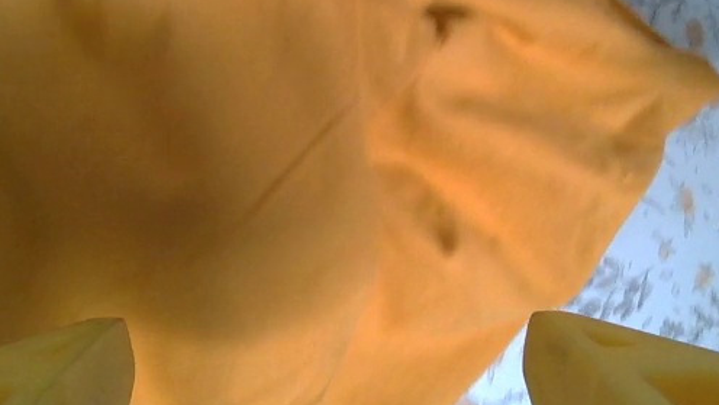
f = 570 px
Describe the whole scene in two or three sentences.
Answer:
A piece of orange fabric with creases and folds fills most of the view. Beneath it, on the right, is a pale surface with a grey and orange speckled or floral pattern. Two yellowish gripper fingers show at the bottom left and bottom right.
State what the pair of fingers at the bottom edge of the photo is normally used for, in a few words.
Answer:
Grasping and holding objects
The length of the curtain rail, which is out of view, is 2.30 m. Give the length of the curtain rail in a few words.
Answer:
2.30 m
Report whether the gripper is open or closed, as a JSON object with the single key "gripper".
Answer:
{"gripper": "open"}
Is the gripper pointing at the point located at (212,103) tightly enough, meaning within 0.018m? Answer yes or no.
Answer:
No
